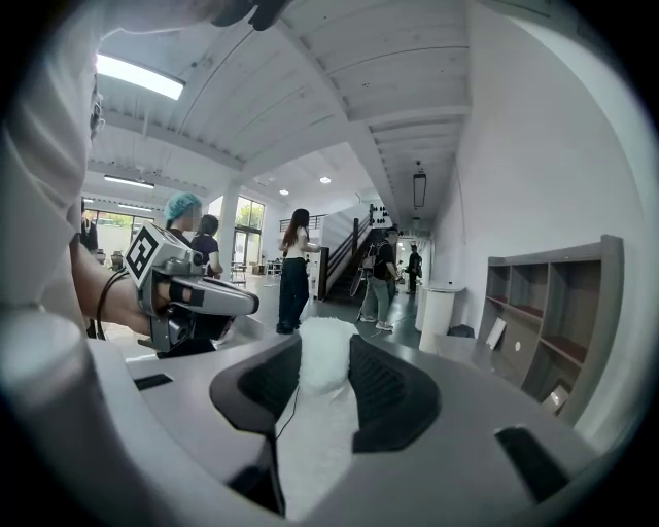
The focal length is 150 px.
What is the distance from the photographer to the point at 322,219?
12.352 feet

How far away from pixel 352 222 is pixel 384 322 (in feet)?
12.56

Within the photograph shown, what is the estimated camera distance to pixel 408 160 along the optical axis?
2.05 metres

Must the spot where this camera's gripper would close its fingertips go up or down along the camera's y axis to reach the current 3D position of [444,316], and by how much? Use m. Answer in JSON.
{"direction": "down", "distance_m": 0.520}

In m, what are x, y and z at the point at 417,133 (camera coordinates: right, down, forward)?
(1.100, -1.620, 1.483)

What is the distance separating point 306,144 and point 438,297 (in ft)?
7.76

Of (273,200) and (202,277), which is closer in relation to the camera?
(202,277)

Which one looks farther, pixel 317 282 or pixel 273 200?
pixel 273 200

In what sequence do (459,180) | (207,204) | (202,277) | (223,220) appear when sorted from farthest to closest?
(207,204) → (223,220) → (459,180) → (202,277)

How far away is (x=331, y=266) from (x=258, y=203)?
3.74m

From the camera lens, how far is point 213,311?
0.482 ft

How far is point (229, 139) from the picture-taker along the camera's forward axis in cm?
168.3

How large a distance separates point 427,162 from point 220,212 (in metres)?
3.72

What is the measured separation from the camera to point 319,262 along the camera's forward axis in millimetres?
3726

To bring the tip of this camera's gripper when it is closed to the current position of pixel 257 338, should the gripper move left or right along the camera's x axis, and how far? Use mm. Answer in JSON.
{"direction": "left", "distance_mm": 1017}

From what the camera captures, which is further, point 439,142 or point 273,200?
point 273,200

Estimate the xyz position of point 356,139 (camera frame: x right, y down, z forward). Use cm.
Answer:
(31.1, -145.5, 156.7)

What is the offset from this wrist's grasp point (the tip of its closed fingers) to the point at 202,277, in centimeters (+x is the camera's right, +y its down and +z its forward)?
(-18.2, -2.9, 8.3)

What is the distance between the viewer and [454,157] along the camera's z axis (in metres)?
1.68

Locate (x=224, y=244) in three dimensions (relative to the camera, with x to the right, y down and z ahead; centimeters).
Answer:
(-194.5, -30.2, 252.6)

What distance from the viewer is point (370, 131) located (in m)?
1.60

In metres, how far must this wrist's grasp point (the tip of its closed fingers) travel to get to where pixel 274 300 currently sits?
3.43

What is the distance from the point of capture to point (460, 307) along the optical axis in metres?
1.58

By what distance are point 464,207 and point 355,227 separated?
379.1 centimetres

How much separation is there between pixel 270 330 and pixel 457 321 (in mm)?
2452

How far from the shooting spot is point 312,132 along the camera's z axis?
1.61m

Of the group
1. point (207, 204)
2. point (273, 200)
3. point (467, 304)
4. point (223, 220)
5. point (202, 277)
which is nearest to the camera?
point (202, 277)
